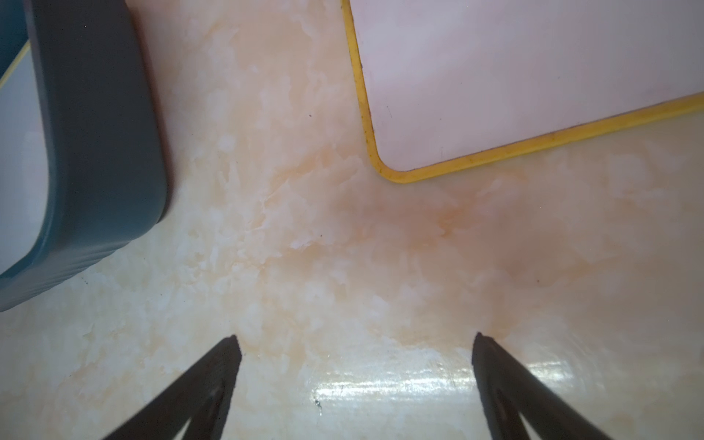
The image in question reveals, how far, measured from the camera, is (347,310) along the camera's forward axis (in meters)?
0.151

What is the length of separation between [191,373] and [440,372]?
0.384 feet

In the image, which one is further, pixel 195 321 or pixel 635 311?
pixel 195 321

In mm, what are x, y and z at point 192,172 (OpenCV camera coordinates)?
(-127, -32, 197)

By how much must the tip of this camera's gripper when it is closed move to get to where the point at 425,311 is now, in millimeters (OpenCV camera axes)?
(40, -2, 40)

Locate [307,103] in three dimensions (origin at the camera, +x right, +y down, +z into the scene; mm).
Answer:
(-28, -68, 160)

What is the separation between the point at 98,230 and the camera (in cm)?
16.3

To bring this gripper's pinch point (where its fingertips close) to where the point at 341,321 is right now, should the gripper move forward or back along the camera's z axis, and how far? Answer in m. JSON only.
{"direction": "forward", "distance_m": 0.057}

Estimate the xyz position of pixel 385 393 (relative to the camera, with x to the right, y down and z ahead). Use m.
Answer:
(0.020, 0.096, 0.142)

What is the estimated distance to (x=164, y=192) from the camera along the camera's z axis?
0.649 feet

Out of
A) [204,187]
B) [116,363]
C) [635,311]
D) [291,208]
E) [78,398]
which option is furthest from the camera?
[78,398]

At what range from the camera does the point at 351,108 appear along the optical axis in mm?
150

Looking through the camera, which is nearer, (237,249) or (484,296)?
(484,296)

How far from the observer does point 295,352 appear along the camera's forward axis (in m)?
0.164

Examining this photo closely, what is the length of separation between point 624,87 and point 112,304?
1.301ft

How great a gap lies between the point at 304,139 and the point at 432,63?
0.085 m

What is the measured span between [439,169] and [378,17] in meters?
0.090

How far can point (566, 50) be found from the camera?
113mm

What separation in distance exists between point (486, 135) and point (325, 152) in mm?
90

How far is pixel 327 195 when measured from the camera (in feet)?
0.510

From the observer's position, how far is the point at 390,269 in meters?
0.142

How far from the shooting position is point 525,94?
4.68 inches

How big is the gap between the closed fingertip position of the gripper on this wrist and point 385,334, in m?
0.053

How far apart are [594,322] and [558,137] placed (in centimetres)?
8.0

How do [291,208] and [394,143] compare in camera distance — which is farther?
[291,208]

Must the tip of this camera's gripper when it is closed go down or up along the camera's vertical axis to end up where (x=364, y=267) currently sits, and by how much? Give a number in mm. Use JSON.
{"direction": "up", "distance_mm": 22}

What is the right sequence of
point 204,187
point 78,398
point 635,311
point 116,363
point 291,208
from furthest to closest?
point 78,398 → point 116,363 → point 204,187 → point 291,208 → point 635,311
